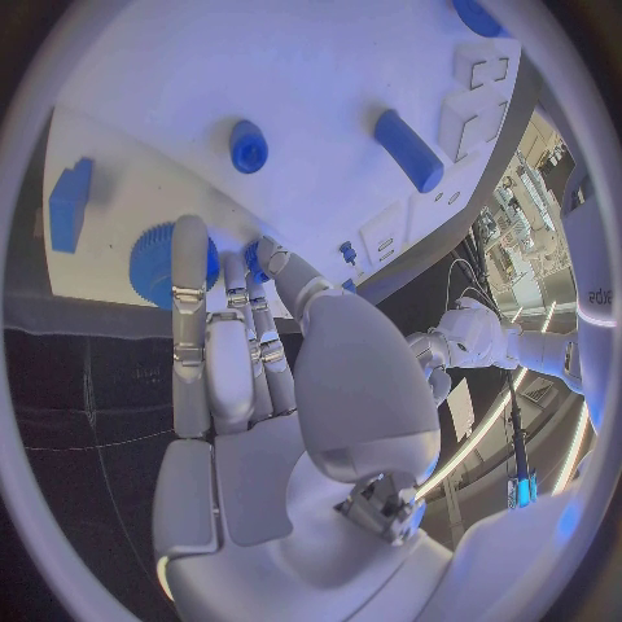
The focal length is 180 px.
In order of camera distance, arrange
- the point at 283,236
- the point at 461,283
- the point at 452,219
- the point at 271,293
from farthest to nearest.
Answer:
the point at 461,283 → the point at 452,219 → the point at 271,293 → the point at 283,236

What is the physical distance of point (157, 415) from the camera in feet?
1.46

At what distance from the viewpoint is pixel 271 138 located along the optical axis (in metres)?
0.07

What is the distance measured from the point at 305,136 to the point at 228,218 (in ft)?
0.20

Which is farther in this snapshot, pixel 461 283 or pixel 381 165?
pixel 461 283

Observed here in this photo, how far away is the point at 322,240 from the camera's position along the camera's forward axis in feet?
0.53

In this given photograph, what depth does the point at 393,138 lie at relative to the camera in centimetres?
6.8

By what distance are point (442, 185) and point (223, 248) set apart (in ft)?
0.78

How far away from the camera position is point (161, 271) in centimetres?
7.9

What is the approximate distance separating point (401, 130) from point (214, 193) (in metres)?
0.10

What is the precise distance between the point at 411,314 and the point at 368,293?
43.5cm

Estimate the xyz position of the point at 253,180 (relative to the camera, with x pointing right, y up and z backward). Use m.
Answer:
(-0.029, 0.058, -0.085)

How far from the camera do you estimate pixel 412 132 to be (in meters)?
0.06

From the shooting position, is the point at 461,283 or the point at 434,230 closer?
the point at 434,230

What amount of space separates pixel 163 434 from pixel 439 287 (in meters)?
1.23

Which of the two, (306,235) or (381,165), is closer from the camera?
(381,165)

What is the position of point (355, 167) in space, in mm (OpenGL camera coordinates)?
(33, 76, -98)

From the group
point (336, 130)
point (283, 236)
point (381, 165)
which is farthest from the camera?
point (283, 236)

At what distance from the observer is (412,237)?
249 millimetres

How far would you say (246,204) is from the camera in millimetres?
96

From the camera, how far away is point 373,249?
0.23 meters

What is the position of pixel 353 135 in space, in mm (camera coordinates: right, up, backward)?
(27, 78, -76)

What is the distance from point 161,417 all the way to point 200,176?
0.70m
